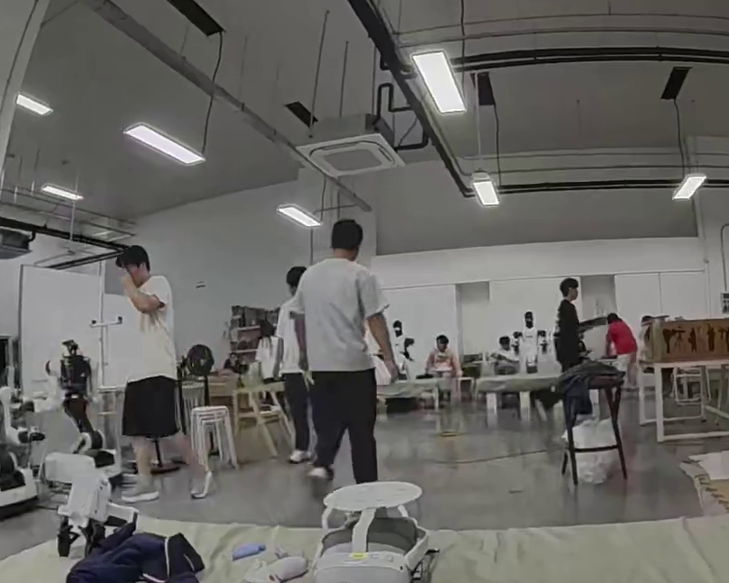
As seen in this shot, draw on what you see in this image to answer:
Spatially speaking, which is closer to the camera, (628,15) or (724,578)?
(724,578)

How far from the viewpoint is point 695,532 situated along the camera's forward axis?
749 millimetres

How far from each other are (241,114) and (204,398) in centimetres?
376.1

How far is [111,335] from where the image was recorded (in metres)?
5.088

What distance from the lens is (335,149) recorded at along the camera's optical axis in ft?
19.421

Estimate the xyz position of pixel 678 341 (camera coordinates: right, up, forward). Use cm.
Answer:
(256.6, -37.8, 364.1)

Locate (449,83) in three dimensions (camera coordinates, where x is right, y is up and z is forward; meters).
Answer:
(0.679, 1.969, 4.607)

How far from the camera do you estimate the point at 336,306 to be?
2.901 metres

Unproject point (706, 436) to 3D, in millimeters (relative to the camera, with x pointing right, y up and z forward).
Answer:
(2809, -1201, 3469)

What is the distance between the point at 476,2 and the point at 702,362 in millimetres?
4699

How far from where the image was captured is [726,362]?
132.85 inches

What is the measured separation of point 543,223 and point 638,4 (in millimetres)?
3273

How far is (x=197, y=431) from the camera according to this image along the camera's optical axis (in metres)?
4.323

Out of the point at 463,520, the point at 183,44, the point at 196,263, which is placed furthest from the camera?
the point at 196,263

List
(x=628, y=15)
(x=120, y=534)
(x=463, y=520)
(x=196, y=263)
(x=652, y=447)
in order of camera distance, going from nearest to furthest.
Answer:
1. (x=120, y=534)
2. (x=463, y=520)
3. (x=652, y=447)
4. (x=628, y=15)
5. (x=196, y=263)

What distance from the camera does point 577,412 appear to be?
10.046ft

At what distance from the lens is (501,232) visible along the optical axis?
7102 mm

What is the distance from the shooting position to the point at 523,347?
6.406 meters

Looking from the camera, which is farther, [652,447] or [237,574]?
[652,447]

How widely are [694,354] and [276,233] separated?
6504mm

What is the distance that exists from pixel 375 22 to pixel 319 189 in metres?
4.575

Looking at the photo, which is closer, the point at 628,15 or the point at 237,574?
the point at 237,574

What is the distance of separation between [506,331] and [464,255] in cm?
126.7
